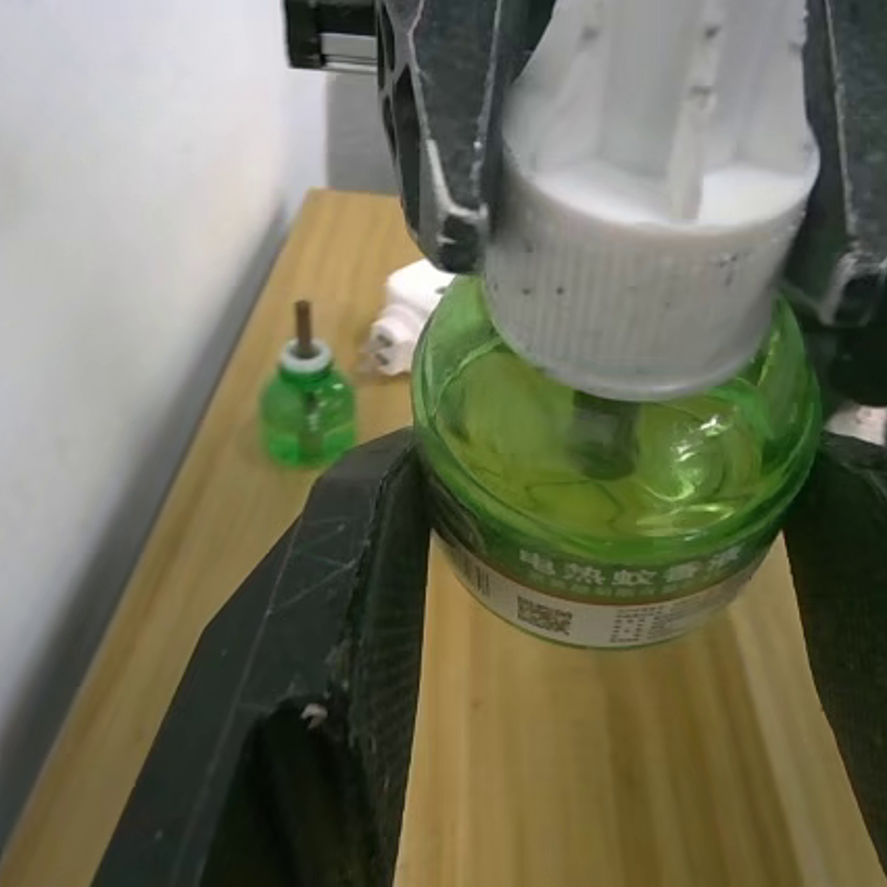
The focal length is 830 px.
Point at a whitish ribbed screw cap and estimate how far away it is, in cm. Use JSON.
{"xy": [652, 293], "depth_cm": 5.9}
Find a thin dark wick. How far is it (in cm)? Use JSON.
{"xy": [309, 410], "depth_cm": 34.8}
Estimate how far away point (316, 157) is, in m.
0.618
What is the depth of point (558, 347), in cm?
6.4
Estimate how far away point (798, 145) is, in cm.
6.5
